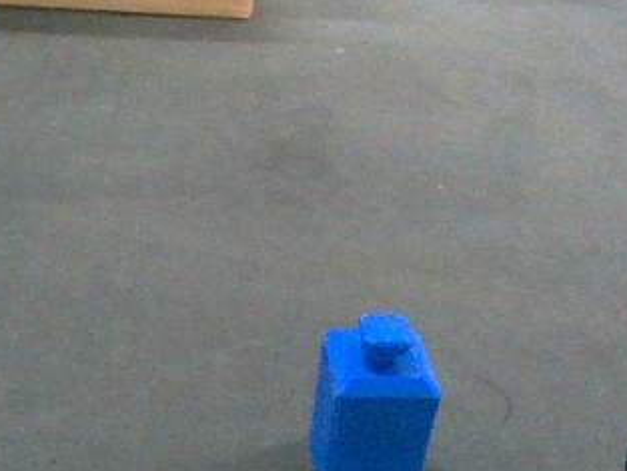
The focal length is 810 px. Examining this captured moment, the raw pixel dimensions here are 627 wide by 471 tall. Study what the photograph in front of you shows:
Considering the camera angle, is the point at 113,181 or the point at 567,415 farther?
the point at 113,181

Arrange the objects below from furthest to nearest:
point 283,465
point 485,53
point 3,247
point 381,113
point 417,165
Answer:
point 485,53 → point 381,113 → point 417,165 → point 3,247 → point 283,465

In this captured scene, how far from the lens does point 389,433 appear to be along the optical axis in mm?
355

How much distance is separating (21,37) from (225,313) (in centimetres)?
67.0

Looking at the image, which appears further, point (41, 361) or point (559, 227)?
point (559, 227)

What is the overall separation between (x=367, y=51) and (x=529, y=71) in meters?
0.202

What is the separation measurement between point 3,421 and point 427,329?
259mm

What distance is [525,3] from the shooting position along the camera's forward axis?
4.643 ft

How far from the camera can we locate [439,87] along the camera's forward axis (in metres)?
0.966

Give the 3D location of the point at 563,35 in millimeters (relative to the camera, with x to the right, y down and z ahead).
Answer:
(356, -288, 1227)

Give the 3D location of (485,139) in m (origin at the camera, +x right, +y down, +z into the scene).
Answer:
(0.167, -0.094, 0.829)

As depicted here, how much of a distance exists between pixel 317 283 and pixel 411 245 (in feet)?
0.316

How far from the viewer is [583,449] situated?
0.431 metres

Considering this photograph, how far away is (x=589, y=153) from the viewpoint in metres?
0.820

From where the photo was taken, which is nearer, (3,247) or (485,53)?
(3,247)

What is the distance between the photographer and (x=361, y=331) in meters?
0.357

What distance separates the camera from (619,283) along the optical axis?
0.593 meters

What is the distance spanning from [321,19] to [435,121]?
1.382 ft

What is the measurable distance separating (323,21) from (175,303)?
30.77 inches

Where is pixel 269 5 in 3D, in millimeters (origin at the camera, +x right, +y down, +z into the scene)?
(-70, -355, 1267)

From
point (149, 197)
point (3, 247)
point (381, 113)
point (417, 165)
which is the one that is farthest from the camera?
point (381, 113)

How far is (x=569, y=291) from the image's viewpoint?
57.4 cm

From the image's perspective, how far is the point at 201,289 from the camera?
1.731 feet
